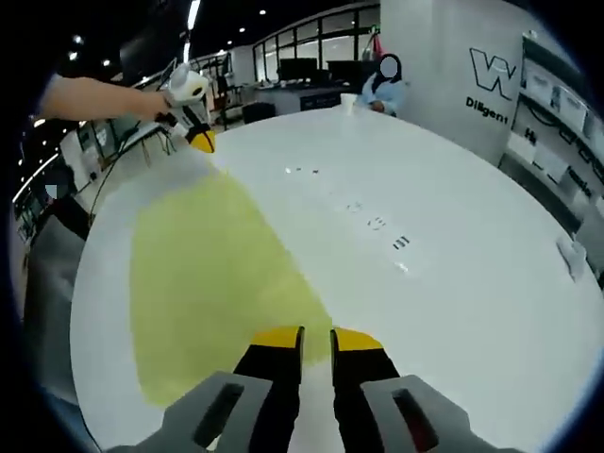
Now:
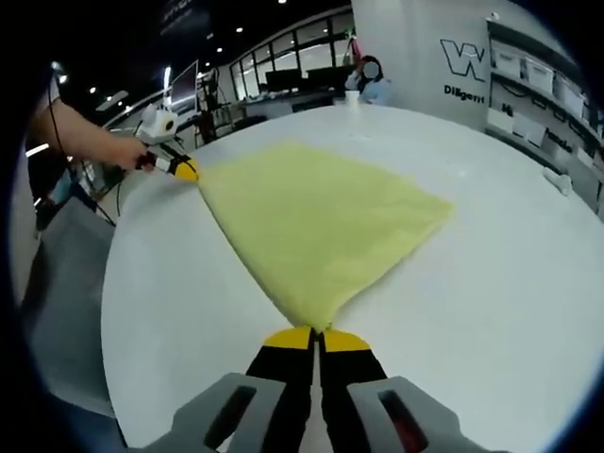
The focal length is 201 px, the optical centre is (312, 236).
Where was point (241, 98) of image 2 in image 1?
[259, 80]
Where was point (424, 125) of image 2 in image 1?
[417, 153]
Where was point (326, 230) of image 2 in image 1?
[177, 343]
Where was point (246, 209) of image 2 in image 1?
[145, 283]
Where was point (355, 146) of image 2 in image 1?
[290, 194]
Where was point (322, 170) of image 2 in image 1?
[221, 242]
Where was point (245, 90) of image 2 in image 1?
[265, 72]
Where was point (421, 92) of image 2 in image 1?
[440, 101]
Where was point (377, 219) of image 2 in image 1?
[222, 349]
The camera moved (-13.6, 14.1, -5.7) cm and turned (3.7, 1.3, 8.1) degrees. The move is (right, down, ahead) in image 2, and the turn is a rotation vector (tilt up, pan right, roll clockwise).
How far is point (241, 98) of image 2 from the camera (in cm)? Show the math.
In image 1: (259, 80)
Lens distortion: too large to triangulate
Depth: about 478.0 cm
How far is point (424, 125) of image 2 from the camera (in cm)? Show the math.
In image 1: (417, 153)
Lens distortion: too large to triangulate
Depth: about 51.1 cm
